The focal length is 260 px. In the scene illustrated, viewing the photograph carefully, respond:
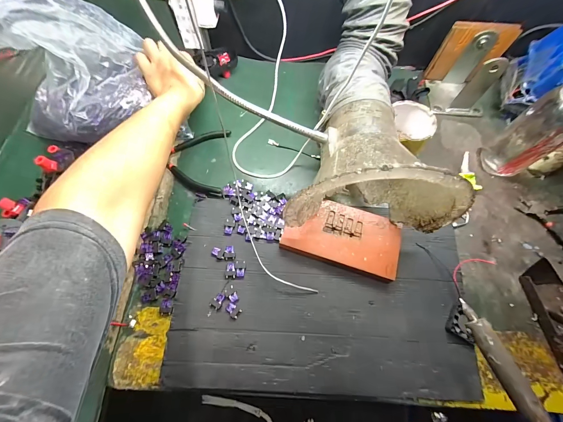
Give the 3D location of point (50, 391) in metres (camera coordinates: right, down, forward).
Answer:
(-0.126, 0.098, 0.144)

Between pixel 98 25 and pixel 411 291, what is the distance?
64.0 cm

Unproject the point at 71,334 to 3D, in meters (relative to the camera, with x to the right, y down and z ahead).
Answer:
(-0.131, 0.077, 0.165)

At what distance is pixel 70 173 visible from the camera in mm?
242

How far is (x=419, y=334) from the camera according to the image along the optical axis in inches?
14.27

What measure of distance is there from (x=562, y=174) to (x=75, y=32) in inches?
32.84

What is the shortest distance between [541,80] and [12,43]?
2.657 ft

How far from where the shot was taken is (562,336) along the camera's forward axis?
0.349 m

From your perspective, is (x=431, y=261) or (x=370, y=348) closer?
(x=370, y=348)

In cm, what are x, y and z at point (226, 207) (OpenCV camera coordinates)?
(-8.8, -0.5, 42.4)

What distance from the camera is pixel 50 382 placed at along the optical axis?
145 millimetres

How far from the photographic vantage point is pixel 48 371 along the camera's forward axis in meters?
0.146

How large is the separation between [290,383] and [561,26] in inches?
27.47

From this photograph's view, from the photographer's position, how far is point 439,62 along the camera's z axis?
0.511 m

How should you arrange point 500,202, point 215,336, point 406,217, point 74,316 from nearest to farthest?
point 74,316
point 215,336
point 406,217
point 500,202

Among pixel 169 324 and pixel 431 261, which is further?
pixel 431 261

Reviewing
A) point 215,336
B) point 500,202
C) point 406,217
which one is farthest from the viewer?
point 500,202

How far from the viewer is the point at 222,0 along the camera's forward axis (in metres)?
0.438

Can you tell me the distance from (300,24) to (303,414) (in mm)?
705

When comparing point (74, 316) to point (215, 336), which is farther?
point (215, 336)

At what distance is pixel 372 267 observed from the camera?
1.236 ft

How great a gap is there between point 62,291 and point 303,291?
276 mm

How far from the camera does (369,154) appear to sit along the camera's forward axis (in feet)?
0.969
